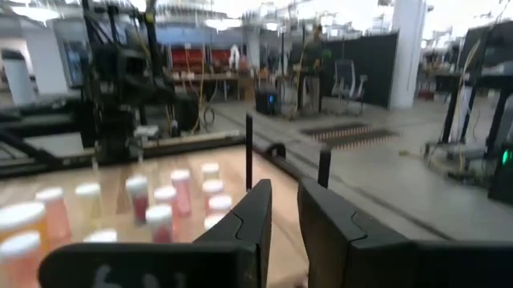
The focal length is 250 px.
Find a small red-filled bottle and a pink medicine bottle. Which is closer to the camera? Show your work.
Small red-filled bottle: at (159, 212), depth: about 26.7 cm
Pink medicine bottle: at (49, 196), depth: about 30.2 cm
Comparison: 26.7 < 30.2
Closer to the camera: small red-filled bottle
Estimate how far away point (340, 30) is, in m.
4.374
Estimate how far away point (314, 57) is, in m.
4.081
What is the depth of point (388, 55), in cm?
396.0
